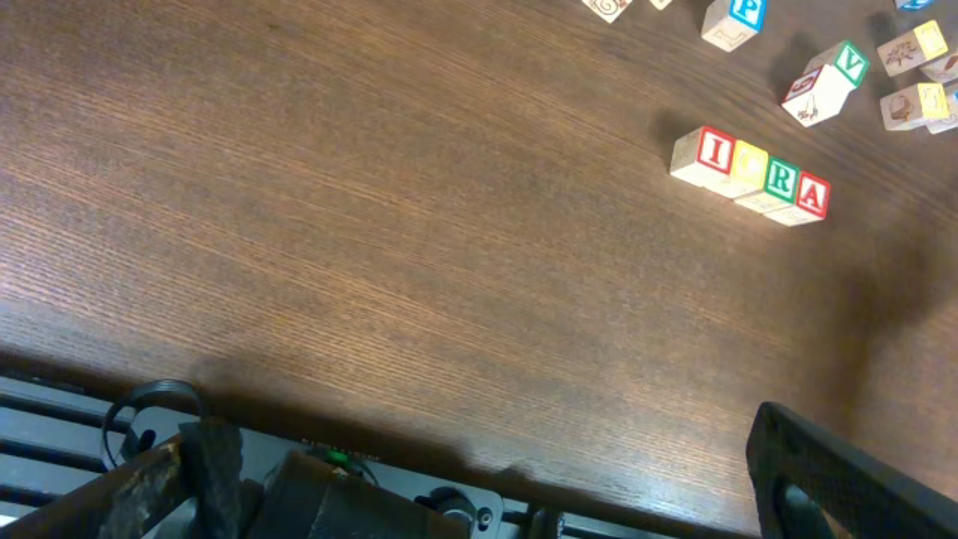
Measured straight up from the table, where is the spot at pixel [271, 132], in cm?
0.0

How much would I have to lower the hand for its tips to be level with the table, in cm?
21.3

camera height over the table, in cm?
30.8

